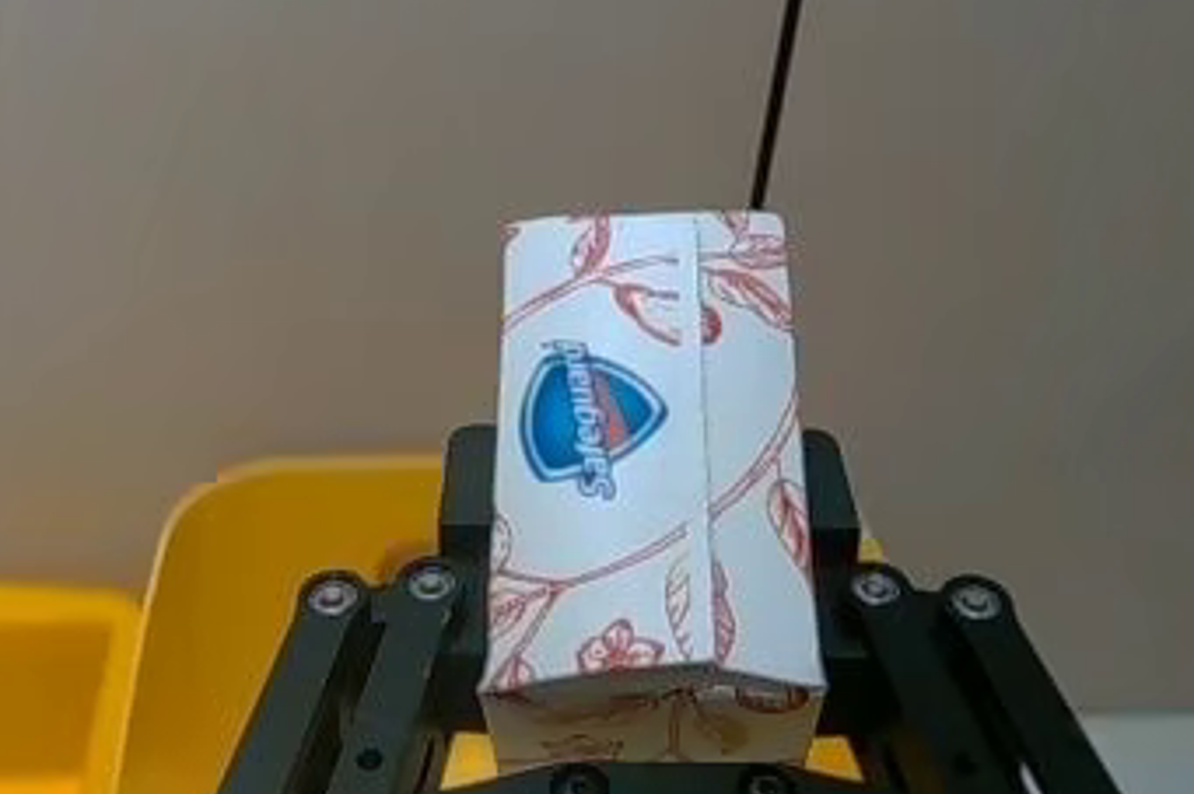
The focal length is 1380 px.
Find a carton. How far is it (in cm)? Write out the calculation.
Position in the image: (649, 603)
Endpoints: (497, 491), (801, 484)
Apparent size = sqrt((801 - 497)**2 + (491 - 484)**2) = 304 px
Actual size ~ 3.3 cm
Distance = focal length * actual size / apparent size = 1380 * 3.3 / 304 = 15.0 cm
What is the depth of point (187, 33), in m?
0.340
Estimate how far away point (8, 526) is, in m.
0.409
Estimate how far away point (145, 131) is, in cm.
35.1
